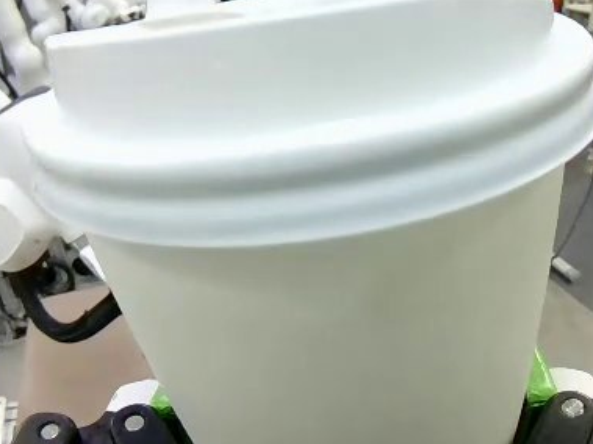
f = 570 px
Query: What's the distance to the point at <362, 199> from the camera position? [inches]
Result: 2.2 in
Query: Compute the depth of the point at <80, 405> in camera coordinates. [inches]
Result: 26.3 in
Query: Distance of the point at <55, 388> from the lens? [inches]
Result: 27.6 in
